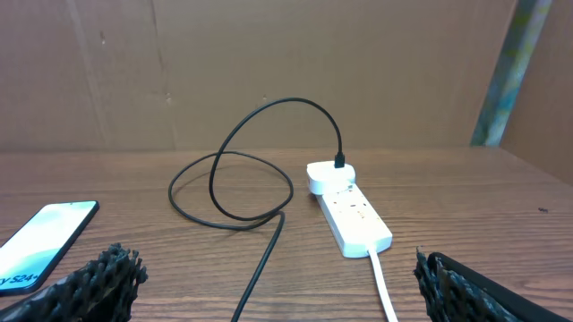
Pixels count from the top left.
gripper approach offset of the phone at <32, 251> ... 7 inches
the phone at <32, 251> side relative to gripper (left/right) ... left
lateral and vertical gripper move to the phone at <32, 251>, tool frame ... 12 inches left; 7 inches down
